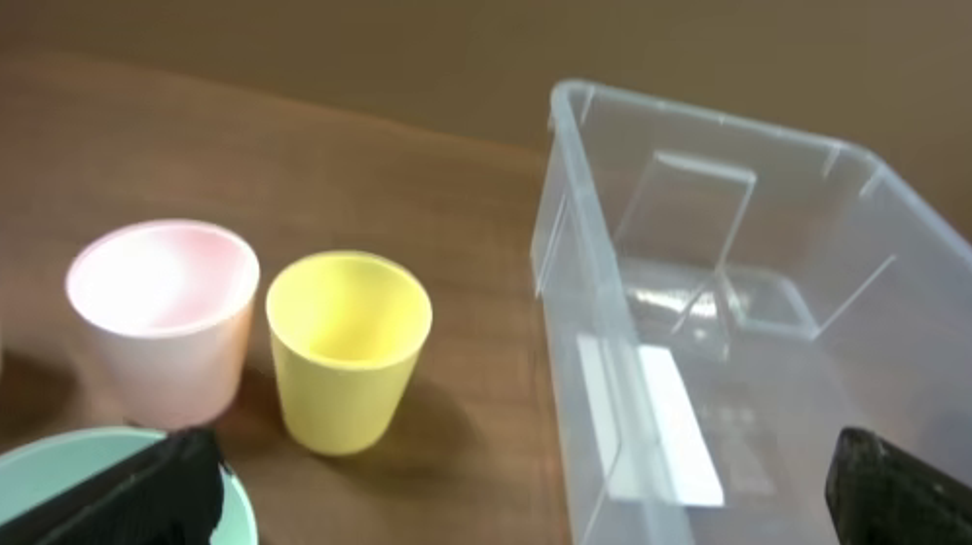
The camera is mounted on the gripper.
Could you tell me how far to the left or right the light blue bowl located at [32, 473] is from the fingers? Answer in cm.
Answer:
Left: 19.3 cm
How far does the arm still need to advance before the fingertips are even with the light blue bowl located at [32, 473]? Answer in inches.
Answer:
4.2 in
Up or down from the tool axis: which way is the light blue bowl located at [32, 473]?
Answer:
Down
